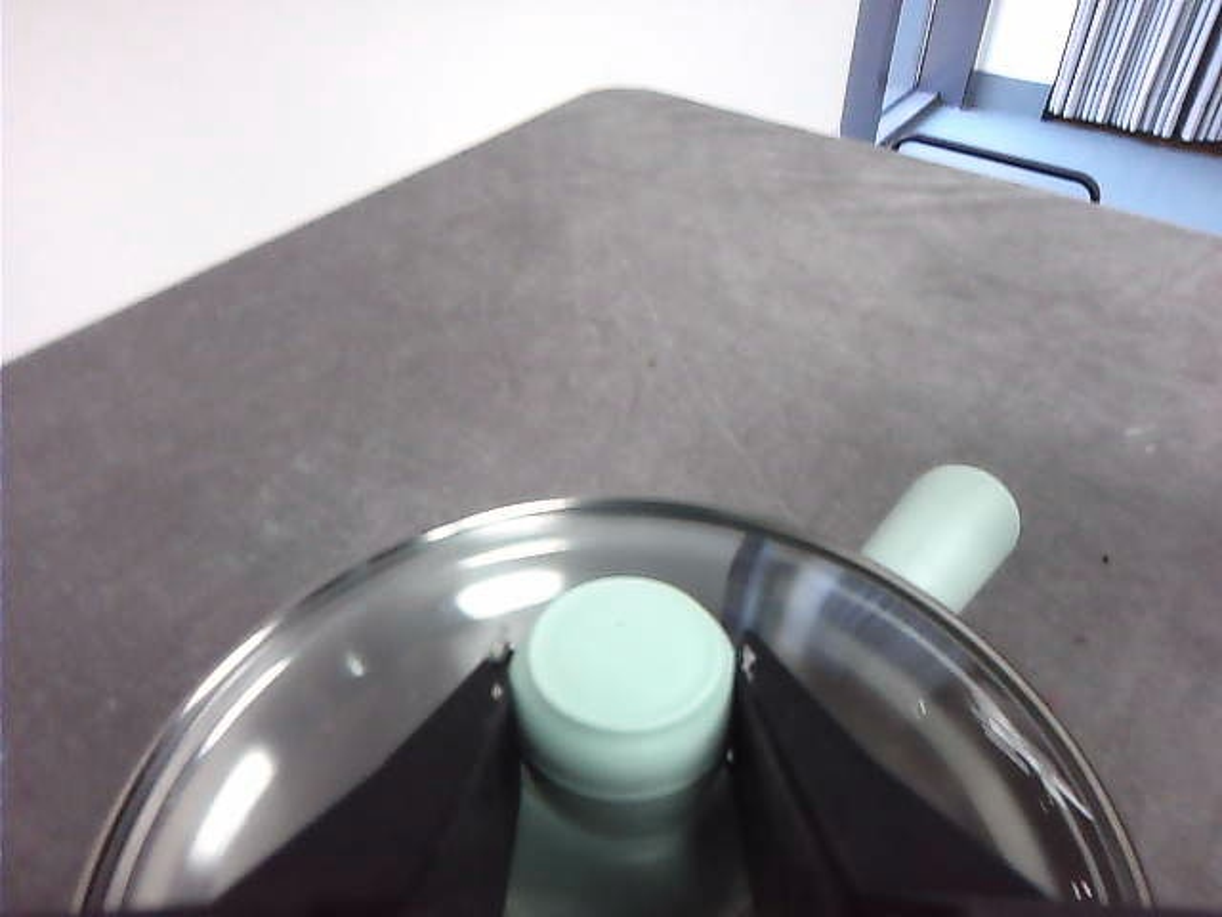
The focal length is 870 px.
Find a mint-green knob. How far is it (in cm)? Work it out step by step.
Pixel: (621, 677)
Edge pixels: (621, 577), (621, 799)
Size in the image = 799 - 577 = 222 px
Real size: about 2.9 cm
Depth = focal length * real size / size in the image = 870 * 2.9 / 222 = 11.4 cm
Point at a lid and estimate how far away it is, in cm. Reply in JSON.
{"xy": [329, 686], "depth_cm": 16.3}
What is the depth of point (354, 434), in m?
0.44
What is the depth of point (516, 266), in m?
0.57
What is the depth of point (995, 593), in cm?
37.1
